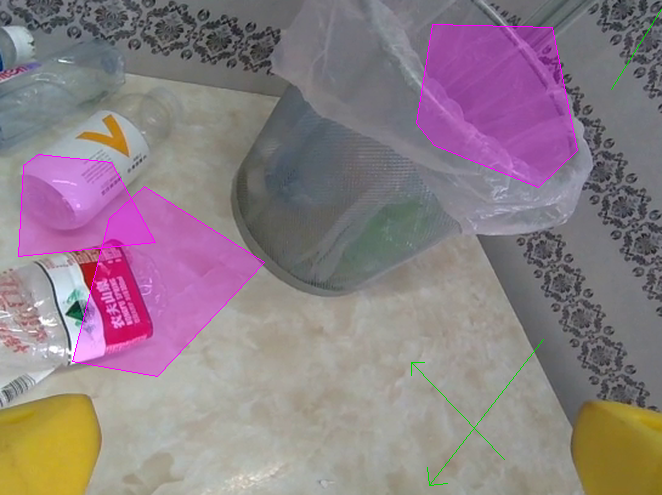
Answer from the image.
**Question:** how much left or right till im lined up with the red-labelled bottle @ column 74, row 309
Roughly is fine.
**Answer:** 186 millimetres left

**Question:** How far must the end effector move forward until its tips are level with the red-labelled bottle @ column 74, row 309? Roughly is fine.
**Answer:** 214 millimetres

